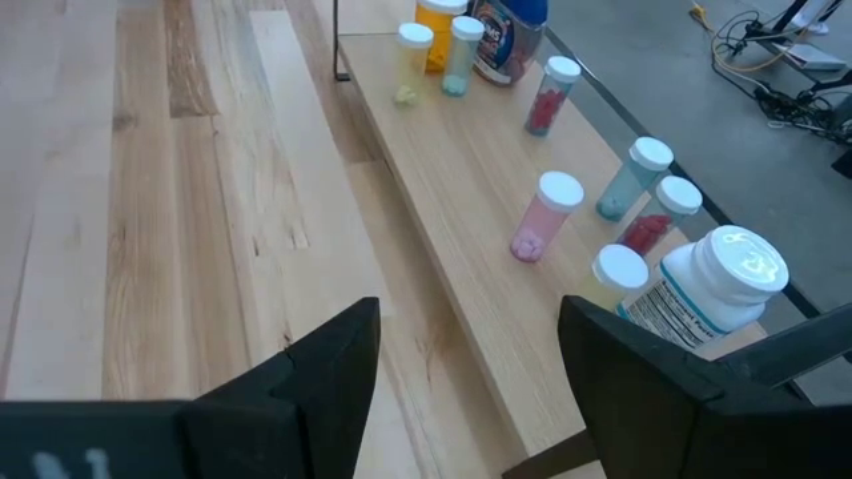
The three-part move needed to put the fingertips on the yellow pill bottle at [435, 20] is 0.008 m left, 0.104 m up and 0.306 m forward.
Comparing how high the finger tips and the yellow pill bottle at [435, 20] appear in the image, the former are lower.
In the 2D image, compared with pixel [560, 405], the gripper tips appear higher.
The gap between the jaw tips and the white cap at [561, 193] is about 0.157 m.
